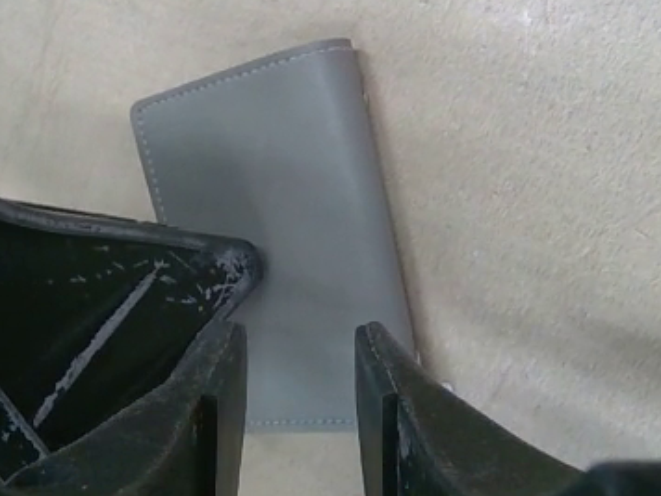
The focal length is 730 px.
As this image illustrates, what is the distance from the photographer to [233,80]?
20.4 centimetres

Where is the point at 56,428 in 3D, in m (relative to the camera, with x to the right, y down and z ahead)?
(-0.056, 0.037, 0.146)

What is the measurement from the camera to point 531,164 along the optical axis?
7.09 inches

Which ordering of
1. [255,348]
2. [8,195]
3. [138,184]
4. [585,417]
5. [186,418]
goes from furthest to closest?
[8,195] → [138,184] → [255,348] → [585,417] → [186,418]

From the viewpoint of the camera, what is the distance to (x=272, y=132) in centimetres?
20.0

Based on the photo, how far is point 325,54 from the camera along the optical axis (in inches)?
7.69

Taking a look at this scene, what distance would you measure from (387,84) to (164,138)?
2.70 inches

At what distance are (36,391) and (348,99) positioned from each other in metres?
0.106

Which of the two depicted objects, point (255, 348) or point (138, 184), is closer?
point (255, 348)

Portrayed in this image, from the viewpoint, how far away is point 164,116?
21.6 cm

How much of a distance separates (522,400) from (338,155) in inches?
3.14

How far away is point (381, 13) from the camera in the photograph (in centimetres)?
19.6

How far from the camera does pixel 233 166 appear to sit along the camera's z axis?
0.208m

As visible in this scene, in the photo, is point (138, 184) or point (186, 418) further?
point (138, 184)

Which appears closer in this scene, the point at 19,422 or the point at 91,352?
the point at 19,422

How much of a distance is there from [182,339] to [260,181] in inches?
2.00

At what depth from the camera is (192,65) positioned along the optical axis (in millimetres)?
235

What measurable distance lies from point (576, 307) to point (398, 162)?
0.060 meters

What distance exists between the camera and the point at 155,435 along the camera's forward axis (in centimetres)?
8.7

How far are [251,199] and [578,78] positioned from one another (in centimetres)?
9.1

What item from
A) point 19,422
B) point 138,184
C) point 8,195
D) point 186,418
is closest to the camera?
point 186,418

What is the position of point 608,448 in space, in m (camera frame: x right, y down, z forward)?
(0.068, 0.049, 0.180)

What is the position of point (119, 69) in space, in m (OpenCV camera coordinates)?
(-0.074, -0.062, 0.254)
